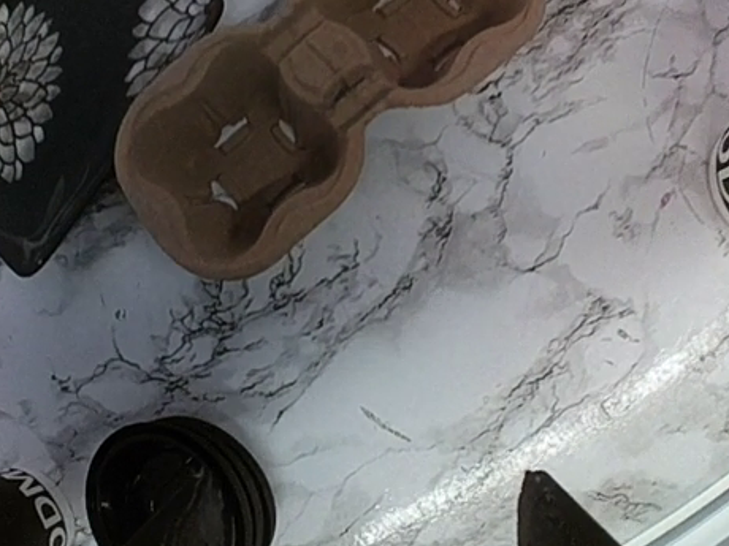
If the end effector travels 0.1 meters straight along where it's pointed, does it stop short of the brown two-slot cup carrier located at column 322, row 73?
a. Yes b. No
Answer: a
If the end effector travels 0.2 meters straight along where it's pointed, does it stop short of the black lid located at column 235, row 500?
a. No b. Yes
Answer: a
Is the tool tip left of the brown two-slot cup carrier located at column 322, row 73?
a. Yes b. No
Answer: b
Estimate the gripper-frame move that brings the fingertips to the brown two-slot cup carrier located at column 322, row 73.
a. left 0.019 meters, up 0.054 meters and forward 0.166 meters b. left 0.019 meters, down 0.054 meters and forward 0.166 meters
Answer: a
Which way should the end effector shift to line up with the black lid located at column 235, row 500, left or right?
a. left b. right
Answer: a
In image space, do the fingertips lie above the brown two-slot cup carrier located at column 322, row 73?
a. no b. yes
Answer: a
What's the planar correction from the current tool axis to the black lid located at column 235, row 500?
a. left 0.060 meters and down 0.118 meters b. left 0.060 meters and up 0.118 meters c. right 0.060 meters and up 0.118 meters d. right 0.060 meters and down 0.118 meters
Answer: a
